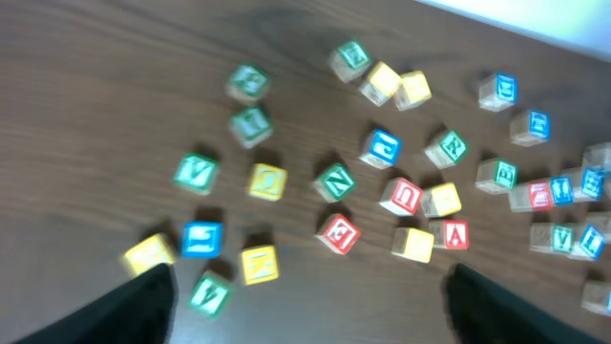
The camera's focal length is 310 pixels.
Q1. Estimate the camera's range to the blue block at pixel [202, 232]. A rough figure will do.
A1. It's roughly 28cm from the lens.

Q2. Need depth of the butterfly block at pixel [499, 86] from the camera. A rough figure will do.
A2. Approximately 38cm.

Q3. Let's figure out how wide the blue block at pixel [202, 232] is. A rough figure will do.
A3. I'd put it at 3cm.

